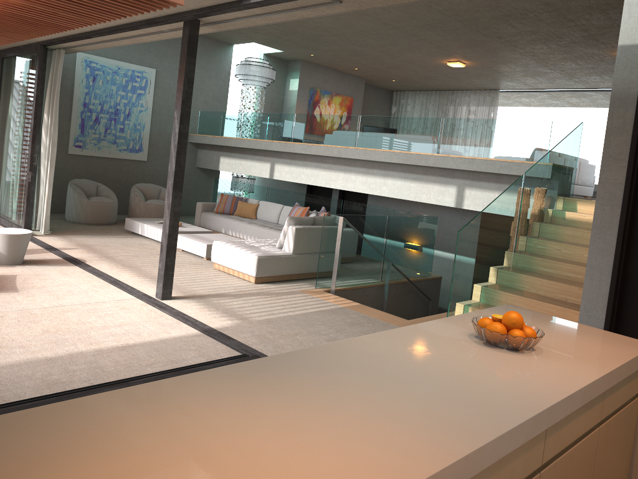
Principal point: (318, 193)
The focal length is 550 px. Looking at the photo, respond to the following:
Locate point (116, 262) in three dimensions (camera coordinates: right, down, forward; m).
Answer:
(-2.69, 0.92, 7.31)

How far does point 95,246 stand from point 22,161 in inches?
73.2

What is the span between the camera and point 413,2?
14.1 ft

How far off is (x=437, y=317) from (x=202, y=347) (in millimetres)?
2969

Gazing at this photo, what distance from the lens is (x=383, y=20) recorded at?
9907 millimetres

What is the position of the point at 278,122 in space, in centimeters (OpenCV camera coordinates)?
(-81, -143, 1112)

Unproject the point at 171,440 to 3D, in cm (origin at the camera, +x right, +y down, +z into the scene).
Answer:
(-36, 60, 135)

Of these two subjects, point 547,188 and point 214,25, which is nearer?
point 214,25

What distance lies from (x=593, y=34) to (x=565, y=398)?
8875 mm

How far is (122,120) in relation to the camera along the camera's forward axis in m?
11.8

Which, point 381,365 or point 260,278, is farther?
point 260,278

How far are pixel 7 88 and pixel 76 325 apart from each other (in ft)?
20.6

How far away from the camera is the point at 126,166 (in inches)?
475

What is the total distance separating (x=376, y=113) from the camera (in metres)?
17.9

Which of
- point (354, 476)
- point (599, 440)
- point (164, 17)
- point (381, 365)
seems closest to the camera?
point (354, 476)

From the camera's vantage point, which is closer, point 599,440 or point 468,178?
point 599,440

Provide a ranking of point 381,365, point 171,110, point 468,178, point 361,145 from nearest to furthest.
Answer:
point 381,365 → point 468,178 → point 361,145 → point 171,110

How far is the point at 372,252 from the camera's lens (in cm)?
793

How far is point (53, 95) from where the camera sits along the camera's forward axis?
8719 millimetres

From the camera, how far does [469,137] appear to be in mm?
8116

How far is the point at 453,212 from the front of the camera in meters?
10.2

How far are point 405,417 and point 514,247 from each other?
5600 millimetres

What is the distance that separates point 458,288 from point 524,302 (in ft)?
2.27
